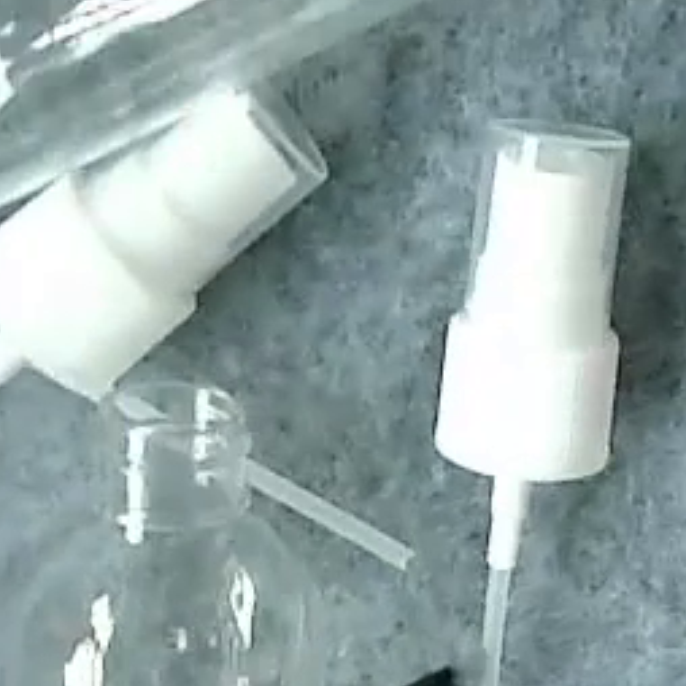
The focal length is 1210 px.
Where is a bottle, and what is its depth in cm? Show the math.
Position in the image: (168, 660)
Opposite edges: (14, 661), (320, 661)
Size in the image = 320 − 14 = 306 px
Physical size ≈ 4.8 cm
Distance = focal length × physical size / size in the image = 1210 × 4.8 / 306 = 19.0 cm
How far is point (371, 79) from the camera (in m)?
0.15
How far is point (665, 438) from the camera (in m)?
0.17
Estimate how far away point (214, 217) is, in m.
0.15
